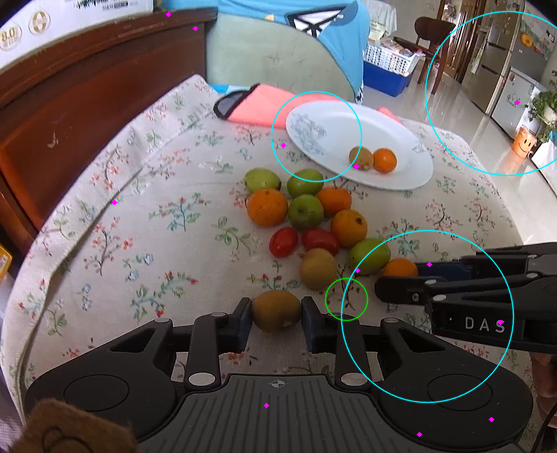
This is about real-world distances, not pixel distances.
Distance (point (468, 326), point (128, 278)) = 22.4 cm
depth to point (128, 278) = 17.9 cm
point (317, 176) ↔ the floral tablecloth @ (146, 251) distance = 16.5 cm
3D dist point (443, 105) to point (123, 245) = 248.2 cm
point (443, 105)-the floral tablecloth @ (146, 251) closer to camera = the floral tablecloth @ (146, 251)
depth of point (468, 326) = 9.1 cm
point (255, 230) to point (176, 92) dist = 28.8 cm
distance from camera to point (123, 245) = 19.8 cm
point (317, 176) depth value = 23.5 cm
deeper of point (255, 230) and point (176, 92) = point (176, 92)
